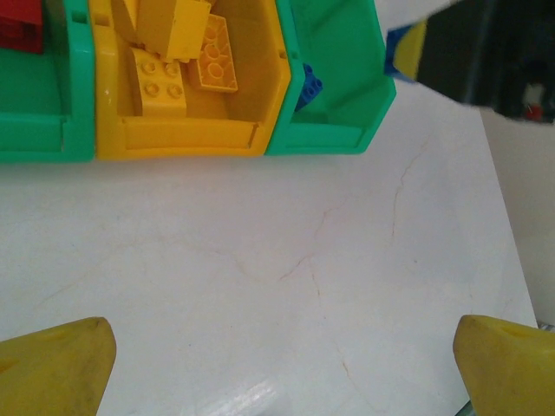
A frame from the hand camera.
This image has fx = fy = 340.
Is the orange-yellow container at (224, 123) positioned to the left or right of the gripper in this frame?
Left.

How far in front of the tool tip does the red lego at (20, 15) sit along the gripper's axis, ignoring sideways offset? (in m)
0.145 m.

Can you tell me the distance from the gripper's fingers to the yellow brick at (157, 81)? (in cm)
20.8 cm.

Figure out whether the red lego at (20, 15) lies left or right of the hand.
Left.

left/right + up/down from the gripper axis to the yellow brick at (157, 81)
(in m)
0.087 m left and 0.048 m up.

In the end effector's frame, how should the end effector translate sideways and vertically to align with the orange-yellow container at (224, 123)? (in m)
0.040 m left and 0.022 m up.

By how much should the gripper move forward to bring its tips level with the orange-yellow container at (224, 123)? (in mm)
168 mm.

